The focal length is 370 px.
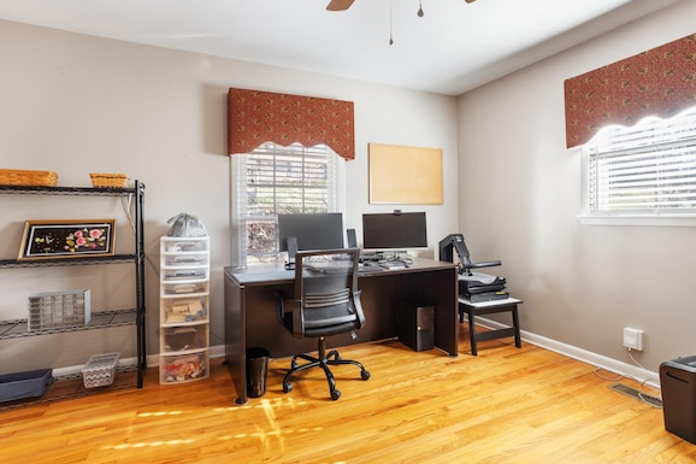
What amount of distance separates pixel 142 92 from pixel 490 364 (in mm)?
3451

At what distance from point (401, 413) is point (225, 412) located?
1.06m

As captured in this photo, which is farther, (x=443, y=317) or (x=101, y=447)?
(x=443, y=317)

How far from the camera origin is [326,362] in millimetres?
2739

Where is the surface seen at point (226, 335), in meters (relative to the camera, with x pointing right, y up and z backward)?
(-0.94, -0.81, -2.95)

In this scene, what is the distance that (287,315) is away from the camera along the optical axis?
8.31ft

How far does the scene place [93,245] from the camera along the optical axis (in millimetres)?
2689

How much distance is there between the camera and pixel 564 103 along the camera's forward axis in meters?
2.97

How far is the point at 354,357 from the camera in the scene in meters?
3.16

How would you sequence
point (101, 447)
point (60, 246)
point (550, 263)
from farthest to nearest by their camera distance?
point (550, 263), point (60, 246), point (101, 447)

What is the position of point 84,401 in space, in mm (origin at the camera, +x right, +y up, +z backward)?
(-1679, -1083, -2455)

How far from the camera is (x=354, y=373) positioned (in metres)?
2.83

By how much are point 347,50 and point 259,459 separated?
2858mm

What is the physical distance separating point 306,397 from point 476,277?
1.81m

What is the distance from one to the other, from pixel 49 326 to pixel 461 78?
3.89 m

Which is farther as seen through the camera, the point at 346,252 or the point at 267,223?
the point at 267,223

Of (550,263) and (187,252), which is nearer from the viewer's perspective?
(187,252)

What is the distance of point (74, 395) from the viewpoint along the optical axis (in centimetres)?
253

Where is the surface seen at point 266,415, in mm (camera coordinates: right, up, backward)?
(-481, -1089, -2261)

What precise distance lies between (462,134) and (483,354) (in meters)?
2.33

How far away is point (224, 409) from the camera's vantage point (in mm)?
2343

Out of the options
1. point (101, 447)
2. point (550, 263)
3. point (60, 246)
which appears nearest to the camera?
point (101, 447)

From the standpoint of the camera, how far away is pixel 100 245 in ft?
8.88
